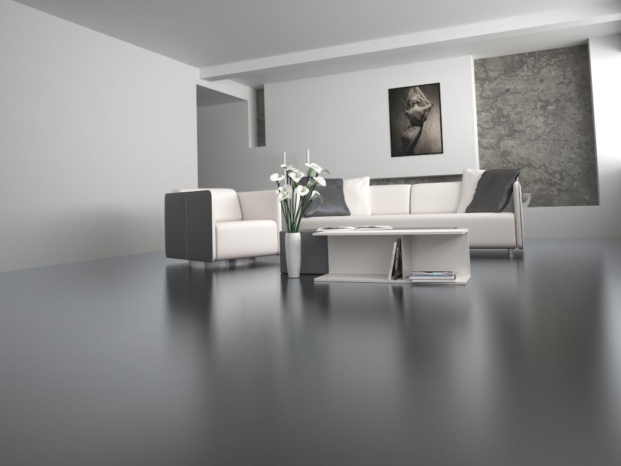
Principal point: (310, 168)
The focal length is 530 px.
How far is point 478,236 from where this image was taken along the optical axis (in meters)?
4.89

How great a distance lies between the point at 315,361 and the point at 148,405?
0.55 m

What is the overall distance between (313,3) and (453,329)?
13.1ft

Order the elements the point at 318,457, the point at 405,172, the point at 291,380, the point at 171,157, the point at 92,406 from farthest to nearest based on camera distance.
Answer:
the point at 405,172, the point at 171,157, the point at 291,380, the point at 92,406, the point at 318,457

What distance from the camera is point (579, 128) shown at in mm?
6997

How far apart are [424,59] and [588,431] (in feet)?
22.3

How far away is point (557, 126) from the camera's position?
711 cm

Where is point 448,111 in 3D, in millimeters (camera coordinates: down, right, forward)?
(-793, 1922, 7438)

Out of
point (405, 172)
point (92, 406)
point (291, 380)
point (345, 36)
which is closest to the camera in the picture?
point (92, 406)

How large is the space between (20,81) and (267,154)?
416 cm

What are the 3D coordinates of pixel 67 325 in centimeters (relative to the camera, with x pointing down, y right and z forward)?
(69, -108, 237)

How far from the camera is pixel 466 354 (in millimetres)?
1723

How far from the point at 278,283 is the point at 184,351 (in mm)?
1608

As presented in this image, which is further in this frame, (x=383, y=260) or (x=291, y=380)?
(x=383, y=260)

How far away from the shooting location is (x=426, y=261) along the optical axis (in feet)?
11.6

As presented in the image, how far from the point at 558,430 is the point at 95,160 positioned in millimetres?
5499

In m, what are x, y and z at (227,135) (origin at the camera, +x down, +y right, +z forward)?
(-0.56, -1.40, 8.94)

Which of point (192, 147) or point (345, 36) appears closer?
point (345, 36)

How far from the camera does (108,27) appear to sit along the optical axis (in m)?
5.79

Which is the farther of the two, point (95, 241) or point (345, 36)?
point (345, 36)

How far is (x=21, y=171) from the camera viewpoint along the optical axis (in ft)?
16.3

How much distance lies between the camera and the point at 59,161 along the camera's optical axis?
5361mm

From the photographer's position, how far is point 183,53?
6.83 meters
